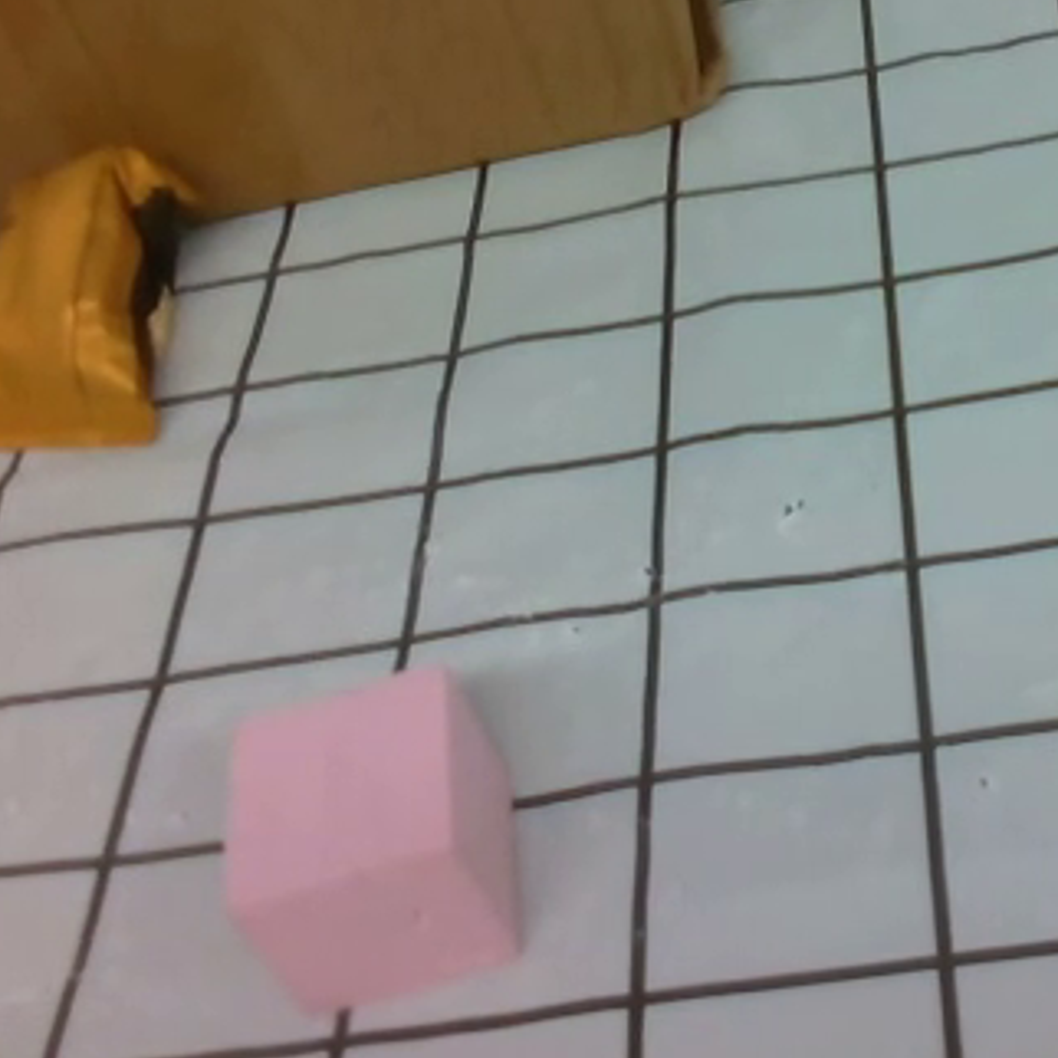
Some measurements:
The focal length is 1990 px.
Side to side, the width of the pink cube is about five centimetres.
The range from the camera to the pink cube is thirty-two centimetres.
